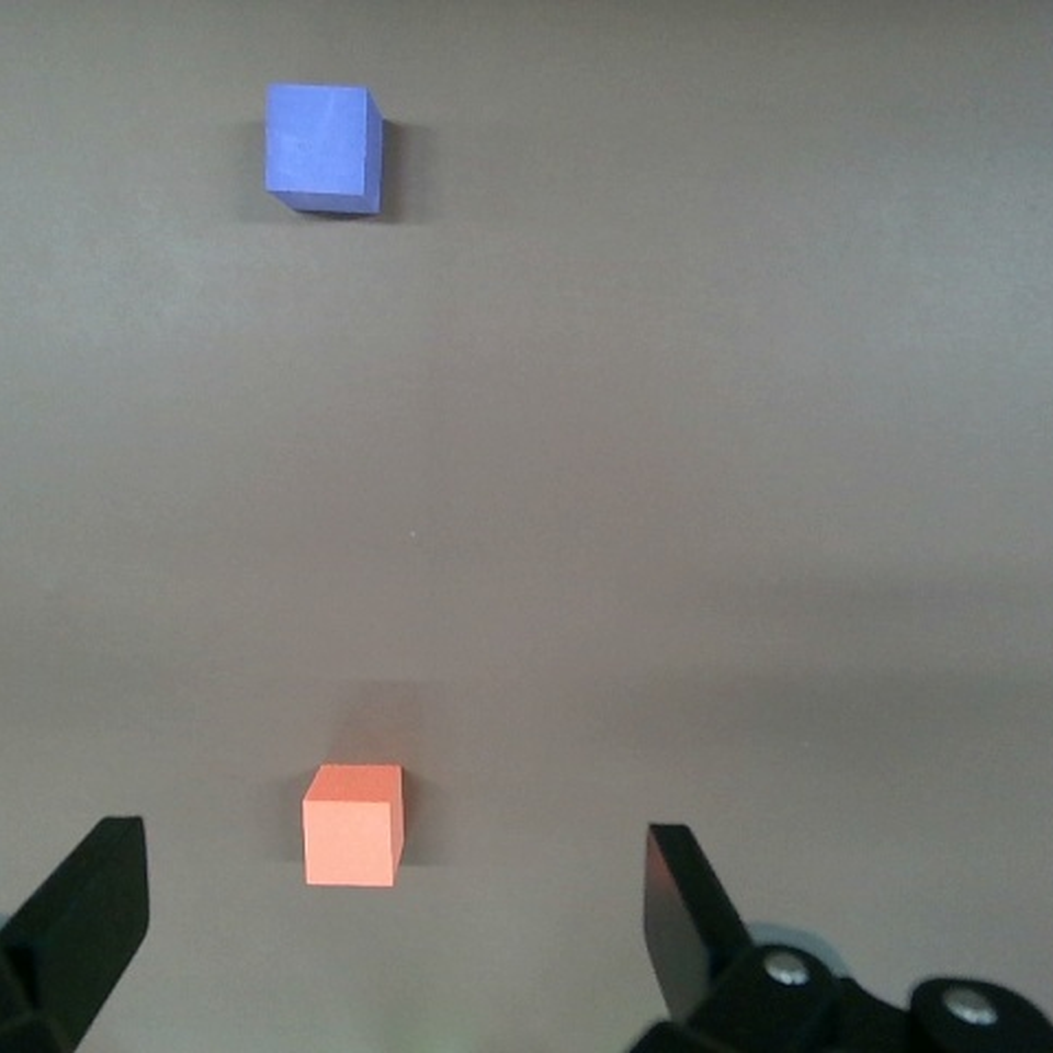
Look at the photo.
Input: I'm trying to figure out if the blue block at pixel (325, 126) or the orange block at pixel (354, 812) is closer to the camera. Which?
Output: the blue block
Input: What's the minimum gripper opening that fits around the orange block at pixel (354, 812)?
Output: 2.7 in
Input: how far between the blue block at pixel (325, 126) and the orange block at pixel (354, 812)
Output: 17.3 in
